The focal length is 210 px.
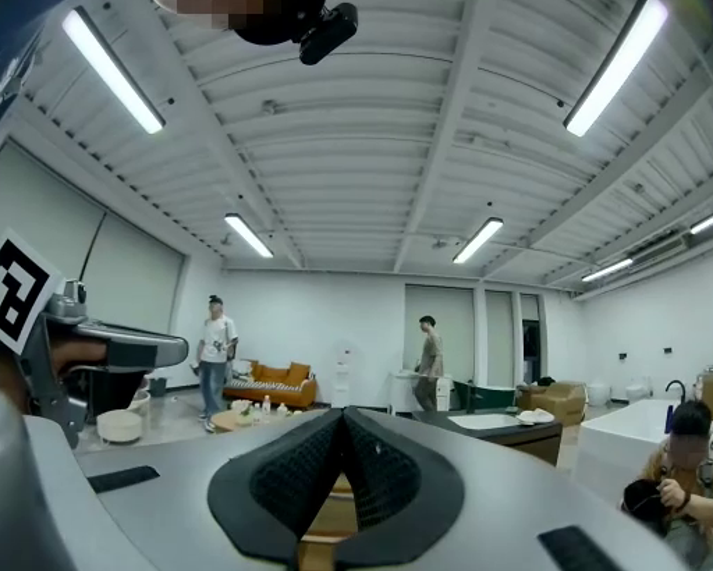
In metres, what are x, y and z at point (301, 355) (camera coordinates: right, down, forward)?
(-1.023, 1.306, 3.697)

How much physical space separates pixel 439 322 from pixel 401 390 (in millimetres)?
1559

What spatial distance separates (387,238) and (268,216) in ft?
5.773

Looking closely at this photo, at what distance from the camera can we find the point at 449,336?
12.660 ft

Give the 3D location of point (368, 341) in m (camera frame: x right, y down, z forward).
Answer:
(0.224, 1.027, 3.753)

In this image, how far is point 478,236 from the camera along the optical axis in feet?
7.568

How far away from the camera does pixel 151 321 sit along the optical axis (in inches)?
100.56

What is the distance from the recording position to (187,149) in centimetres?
158.1

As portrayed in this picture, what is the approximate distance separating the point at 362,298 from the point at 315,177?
2422 mm

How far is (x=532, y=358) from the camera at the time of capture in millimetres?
3719

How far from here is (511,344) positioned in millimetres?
3803

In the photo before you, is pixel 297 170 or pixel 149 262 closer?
pixel 297 170

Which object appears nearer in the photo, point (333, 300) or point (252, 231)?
point (252, 231)

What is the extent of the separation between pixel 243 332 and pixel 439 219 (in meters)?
3.998

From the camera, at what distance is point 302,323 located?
3.880 meters

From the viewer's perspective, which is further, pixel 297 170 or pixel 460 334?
pixel 460 334

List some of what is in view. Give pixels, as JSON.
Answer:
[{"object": "rack", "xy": [330, 517]}]

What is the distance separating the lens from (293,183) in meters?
2.187
